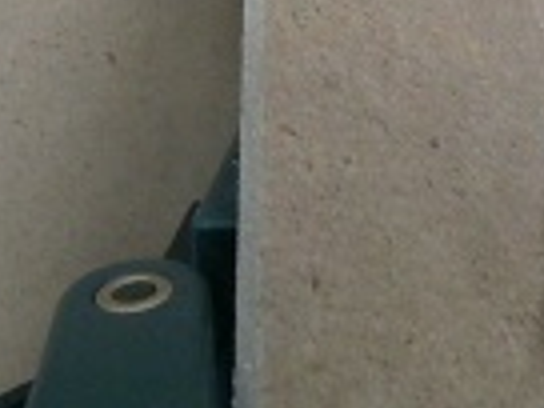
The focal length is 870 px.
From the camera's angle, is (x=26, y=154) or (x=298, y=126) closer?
(x=298, y=126)

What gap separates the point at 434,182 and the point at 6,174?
0.105 meters

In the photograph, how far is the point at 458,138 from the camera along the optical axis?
96 mm

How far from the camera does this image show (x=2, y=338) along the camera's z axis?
6.95 inches

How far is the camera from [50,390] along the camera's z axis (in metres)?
0.065

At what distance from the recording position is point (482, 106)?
101 mm

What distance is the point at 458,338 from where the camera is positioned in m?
0.083

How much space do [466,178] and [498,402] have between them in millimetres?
25

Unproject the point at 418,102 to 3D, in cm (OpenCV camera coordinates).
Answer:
(1.6, -1.1, 9.6)

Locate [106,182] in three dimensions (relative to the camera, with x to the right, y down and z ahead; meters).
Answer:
(-0.032, -0.005, 0.179)

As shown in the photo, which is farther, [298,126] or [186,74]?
[186,74]

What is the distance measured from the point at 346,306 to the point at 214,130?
11.0 centimetres

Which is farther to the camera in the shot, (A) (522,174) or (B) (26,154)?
(B) (26,154)

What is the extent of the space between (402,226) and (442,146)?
13 mm

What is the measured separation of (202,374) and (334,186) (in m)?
0.026

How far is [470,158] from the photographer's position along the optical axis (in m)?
0.095

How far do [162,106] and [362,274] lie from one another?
0.350 ft

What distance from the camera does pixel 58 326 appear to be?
0.072m

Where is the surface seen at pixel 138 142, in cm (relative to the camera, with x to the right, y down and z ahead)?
(-2.6, -1.3, 18.0)

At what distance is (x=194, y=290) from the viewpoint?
0.076m

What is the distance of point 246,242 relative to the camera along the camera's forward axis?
8.0 centimetres
